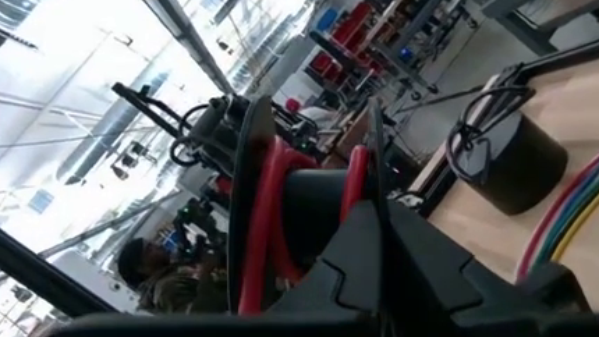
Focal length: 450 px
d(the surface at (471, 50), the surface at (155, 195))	391 cm
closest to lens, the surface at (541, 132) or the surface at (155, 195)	The surface at (541, 132)
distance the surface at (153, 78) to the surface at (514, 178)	505 cm
